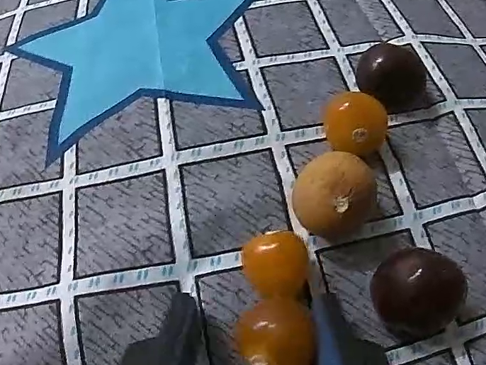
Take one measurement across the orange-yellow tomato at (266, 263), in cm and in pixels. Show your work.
True span: about 1.9 cm
Edges: (242, 264), (308, 262)
Span in pixels = sqrt((308 - 242)^2 + (264 - 262)^2) = 66 px
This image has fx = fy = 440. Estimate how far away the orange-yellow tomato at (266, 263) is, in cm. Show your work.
Distance from the camera = focal length * true span / span in pixels = 440 * 1.9 / 66 = 12.7 cm
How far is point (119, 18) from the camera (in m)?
0.197
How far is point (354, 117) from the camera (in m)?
0.142
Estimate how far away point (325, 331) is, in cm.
10.3
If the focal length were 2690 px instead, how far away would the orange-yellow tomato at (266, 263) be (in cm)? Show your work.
Distance from the camera = focal length * true span / span in pixels = 2690 * 1.9 / 66 = 77.4 cm
